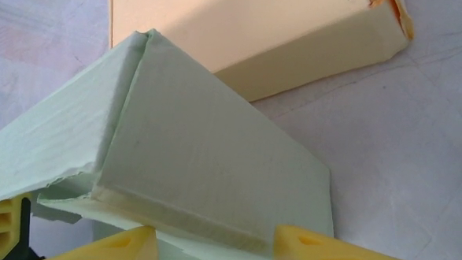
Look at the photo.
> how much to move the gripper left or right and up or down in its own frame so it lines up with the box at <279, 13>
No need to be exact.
Right: 2 cm; up: 6 cm.
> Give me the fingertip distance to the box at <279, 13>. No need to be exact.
~8 cm.
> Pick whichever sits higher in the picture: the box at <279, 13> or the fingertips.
The box at <279, 13>.
